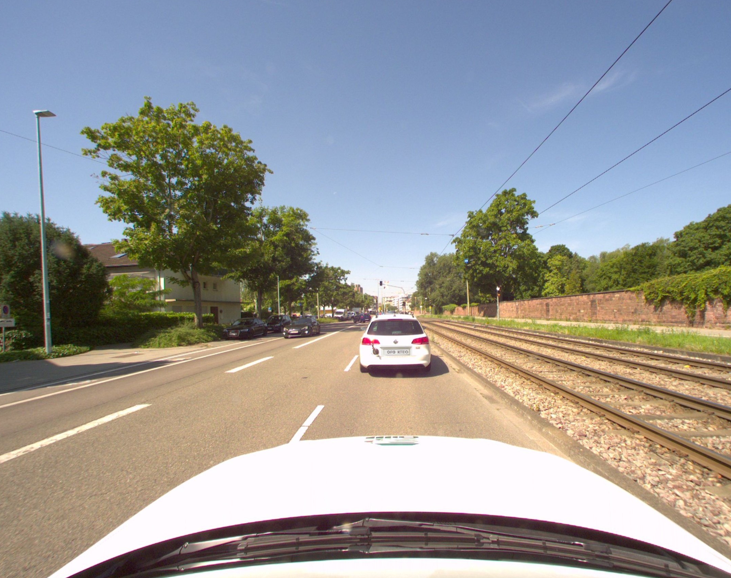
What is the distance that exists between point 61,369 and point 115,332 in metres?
9.74

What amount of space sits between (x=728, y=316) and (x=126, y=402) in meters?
20.9

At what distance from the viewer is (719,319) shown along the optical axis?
528 inches

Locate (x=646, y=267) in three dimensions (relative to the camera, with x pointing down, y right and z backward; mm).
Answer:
(-4898, 66588, -74438)

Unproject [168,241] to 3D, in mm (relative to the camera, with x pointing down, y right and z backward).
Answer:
(-2607, -11100, -19836)

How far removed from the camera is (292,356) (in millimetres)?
11505

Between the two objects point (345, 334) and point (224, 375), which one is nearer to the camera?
point (224, 375)

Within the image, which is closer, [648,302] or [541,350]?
[541,350]

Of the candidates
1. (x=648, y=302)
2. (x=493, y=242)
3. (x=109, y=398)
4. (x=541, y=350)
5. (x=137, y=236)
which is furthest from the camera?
(x=493, y=242)

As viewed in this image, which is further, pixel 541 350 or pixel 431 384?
pixel 541 350

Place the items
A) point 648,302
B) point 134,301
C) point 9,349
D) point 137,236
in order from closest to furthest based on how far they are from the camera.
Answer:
1. point 9,349
2. point 648,302
3. point 137,236
4. point 134,301

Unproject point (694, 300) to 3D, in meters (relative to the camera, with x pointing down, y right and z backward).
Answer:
(0.55, 15.31, -14.38)

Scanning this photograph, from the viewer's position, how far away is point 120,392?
22.5ft

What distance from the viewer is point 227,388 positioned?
22.2ft

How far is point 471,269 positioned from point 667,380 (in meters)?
37.4

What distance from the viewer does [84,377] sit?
394 inches

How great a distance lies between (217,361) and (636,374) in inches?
466

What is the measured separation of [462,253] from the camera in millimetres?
41991

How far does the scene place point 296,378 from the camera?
7.57 m

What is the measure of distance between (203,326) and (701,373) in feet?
82.4

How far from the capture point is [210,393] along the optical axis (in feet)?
20.8

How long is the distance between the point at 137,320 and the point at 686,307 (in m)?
31.1

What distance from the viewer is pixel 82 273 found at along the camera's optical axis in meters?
17.5
